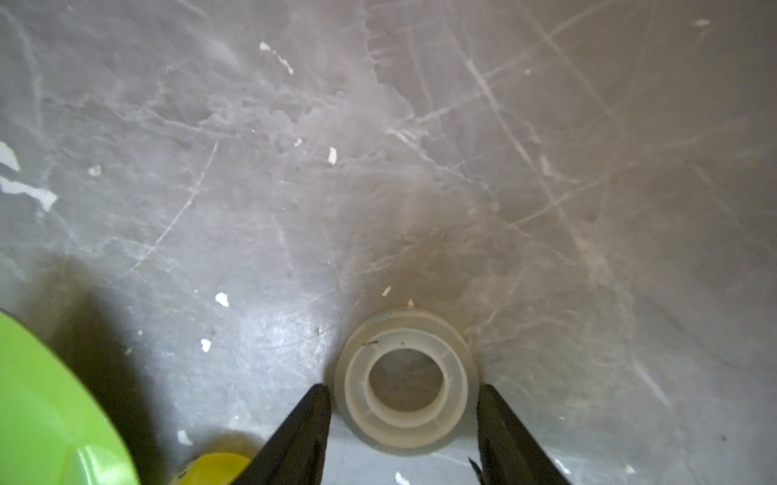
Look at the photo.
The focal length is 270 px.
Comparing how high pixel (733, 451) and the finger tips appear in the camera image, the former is lower.
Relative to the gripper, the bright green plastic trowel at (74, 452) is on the left.
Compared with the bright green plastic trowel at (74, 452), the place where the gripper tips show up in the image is higher.
